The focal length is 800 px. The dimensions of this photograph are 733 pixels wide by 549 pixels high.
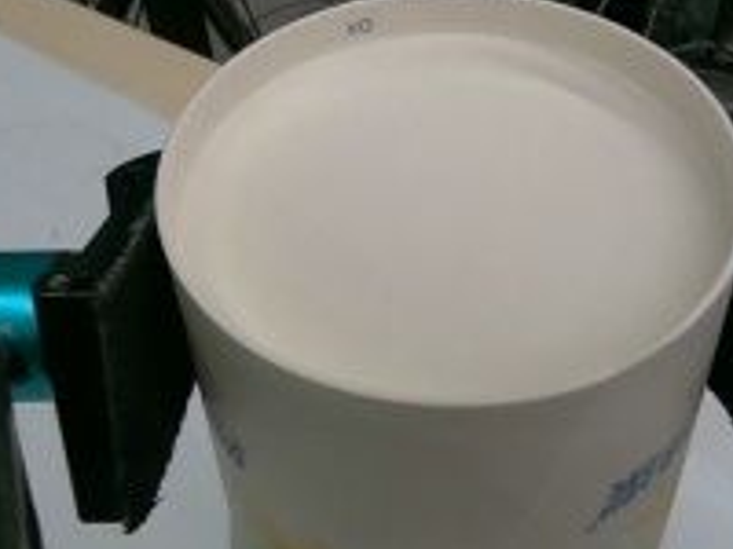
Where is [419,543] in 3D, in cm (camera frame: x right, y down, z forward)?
(0.5, 2.7, 8.2)

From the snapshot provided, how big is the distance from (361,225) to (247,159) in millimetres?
17

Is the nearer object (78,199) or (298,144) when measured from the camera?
(298,144)

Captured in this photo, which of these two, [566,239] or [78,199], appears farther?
[78,199]

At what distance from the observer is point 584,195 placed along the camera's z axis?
8.8cm

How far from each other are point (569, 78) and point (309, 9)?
181.8 cm

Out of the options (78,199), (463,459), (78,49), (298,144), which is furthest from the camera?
(78,49)

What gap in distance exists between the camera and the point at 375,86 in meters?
0.101

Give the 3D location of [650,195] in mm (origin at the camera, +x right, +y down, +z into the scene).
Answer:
(31, -9, 87)

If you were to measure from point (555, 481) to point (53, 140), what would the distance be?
40.2 cm

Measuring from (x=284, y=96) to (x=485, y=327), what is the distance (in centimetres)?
4.2

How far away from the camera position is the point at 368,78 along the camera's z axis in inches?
4.02

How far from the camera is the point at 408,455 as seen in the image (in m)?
0.074

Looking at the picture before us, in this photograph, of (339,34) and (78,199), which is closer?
(339,34)

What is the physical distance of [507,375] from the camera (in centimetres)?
7.4

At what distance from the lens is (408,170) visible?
0.091 m

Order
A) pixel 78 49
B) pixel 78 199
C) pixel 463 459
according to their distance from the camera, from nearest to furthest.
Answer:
pixel 463 459 → pixel 78 199 → pixel 78 49

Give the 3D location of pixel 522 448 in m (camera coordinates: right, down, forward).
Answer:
(0.014, 0.016, 0.073)

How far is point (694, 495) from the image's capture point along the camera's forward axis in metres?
0.266

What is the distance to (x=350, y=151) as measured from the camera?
9.3 centimetres

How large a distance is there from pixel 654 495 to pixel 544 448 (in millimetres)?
25

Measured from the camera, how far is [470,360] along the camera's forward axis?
7.5 centimetres

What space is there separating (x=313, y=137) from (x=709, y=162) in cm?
4.6
